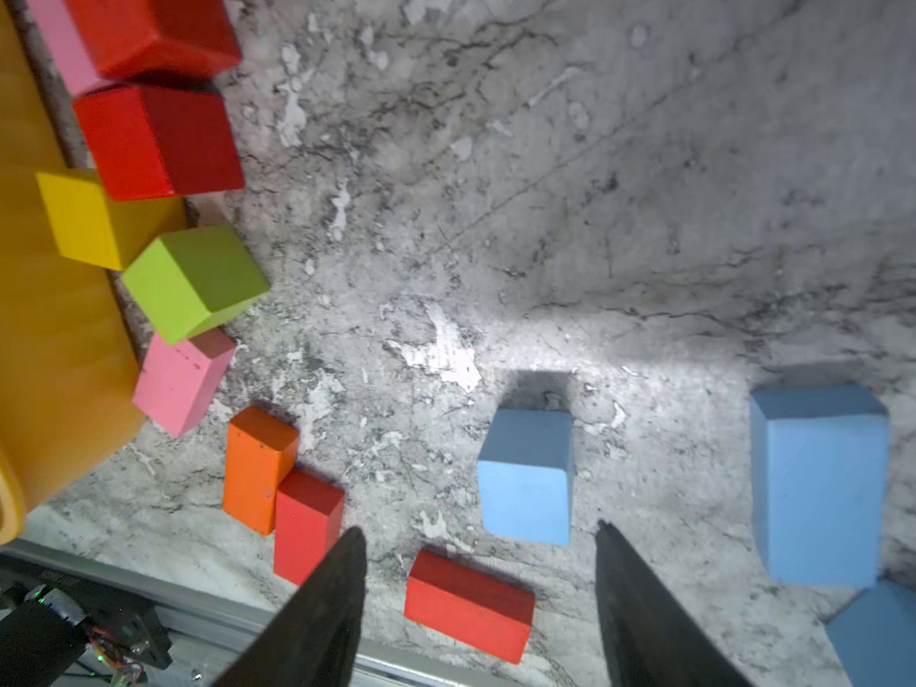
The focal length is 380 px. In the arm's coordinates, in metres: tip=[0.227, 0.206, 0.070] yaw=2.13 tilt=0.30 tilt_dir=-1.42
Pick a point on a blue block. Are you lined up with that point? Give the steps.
Blue block: pixel (524, 466)
Spot straight below the gripper: (511, 465)
Gap right in the image ≈ 0.004 m
Gap up in the image ≈ 0.001 m
Image right, in the arm's axes = (cos(yaw), sin(yaw)) = (cos(2.13), sin(2.13)) = (-0.531, 0.848)
Image up, in the arm's axes = (-sin(yaw), cos(yaw)) = (-0.848, -0.531)
Move = gap right × image right + gap up × image up = 0.004 × (-0.531, 0.848) + 0.001 × (-0.848, -0.531) = (-0.003, 0.003) m
Goal = tip + move = (0.227, 0.206) + (-0.003, 0.003) = (0.224, 0.209) m
Length of the move = √((-0.003)² + 0.003²) = 0.004 m
Lined up (within 0.02 m)? 0.004 < 0.02, so yes
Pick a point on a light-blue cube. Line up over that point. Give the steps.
Light-blue cube: pixel (902, 642)
Spot straight below the gripper: (511, 465)
Gap right in the image ≈ 0.125 m
Gap up in the image ≈ -0.047 m
Image right, in the arm's axes = (cos(yaw), sin(yaw)) = (cos(2.13), sin(2.13)) = (-0.531, 0.848)
Image up, in the arm's axes = (-sin(yaw), cos(yaw)) = (-0.848, -0.531)
Move = gap right × image right + gap up × image up = 0.125 × (-0.531, 0.848) + (-0.047) × (-0.848, -0.531) = (-0.027, 0.131) m
Goal = tip + move = (0.227, 0.206) + (-0.027, 0.131) = (0.200, 0.337) m
Length of the move = √((-0.027)² + 0.131²) = 0.134 m
Lined up before moving (within 0.02 m)? 0.134 ≥ 0.02, so no
